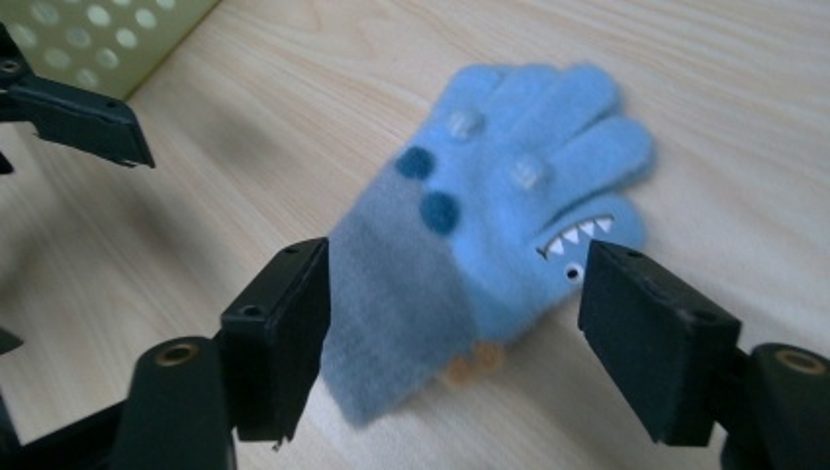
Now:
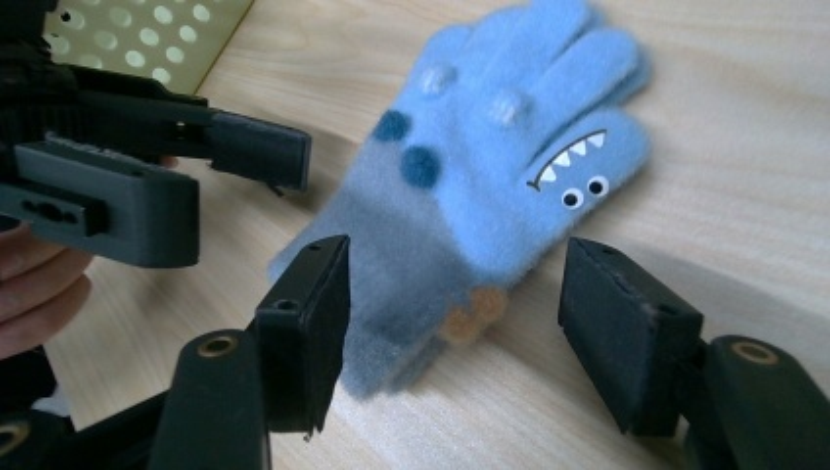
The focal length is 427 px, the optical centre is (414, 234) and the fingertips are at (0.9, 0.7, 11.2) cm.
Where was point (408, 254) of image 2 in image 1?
[417, 295]
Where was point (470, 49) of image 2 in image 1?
[499, 100]
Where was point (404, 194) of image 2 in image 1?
[418, 233]
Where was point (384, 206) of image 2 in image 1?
[396, 239]
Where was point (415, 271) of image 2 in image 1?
[424, 314]
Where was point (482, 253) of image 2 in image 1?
[490, 310]
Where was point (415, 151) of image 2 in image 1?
[439, 198]
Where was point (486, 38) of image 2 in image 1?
[516, 92]
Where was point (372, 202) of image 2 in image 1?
[385, 232]
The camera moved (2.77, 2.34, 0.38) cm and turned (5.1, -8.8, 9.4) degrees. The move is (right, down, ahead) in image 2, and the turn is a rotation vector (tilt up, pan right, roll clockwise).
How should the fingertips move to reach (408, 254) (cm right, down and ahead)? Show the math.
In image 1: (417, 295)
Lens distortion: small
With the camera's turn undone = (417, 295) rotated by (-5.1, 8.8, -9.4) degrees = (497, 329)
Disparity in x = 497 - 408 = 89 px
Pixels from centre = 497 - 414 = 83 px
Depth = (focal length * move right - pixels from centre * move ahead) / disparity = (427 * 2.77 - 83 * 0.38) / 89 = (1182.79 - 31.54) / 89 = 1151.25 / 89 = 12.9 cm
Right of the camera = (x - centre x) * depth / focal length = (408 - 414) * 12.9 / 427 = -0.2 cm
Down from the camera = (y - centre y) * depth / focal length = (254 - 234) * 12.9 / 427 = 0.6 cm
Offset = (right, down, depth) - fingertips = (-0.2, 0.6, 12.9) - (0.9, 0.7, 11.2) = (-1.1, -0.1, 1.7) cm
Is that point where the fingertips would close? no
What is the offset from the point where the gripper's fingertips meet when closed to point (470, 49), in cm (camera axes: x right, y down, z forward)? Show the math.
In image 1: (499, 100)
Lens distortion: small
With the camera's turn undone = (499, 100) rotated by (-5.1, 8.8, -9.4) degrees = (546, 119)
Disparity in x = 546 - 470 = 76 px
Pixels from centre = 546 - 414 = 132 px
Depth = (focal length * move right - pixels from centre * move ahead) / disparity = (427 * 2.77 - 132 * 0.38) / 76 = (1182.79 - 50.16) / 76 = 1132.63 / 76 = 14.9 cm
Right of the camera = (x - centre x) * depth / focal length = (470 - 414) * 14.9 / 427 = 2.0 cm
Down from the camera = (y - centre y) * depth / focal length = (49 - 234) * 14.9 / 427 = -6.5 cm
Offset = (right, down, depth) - fingertips = (2.0, -6.5, 14.9) - (0.9, 0.7, 11.2) = (1.1, -7.2, 3.7) cm
Is that point where the fingertips would close? no
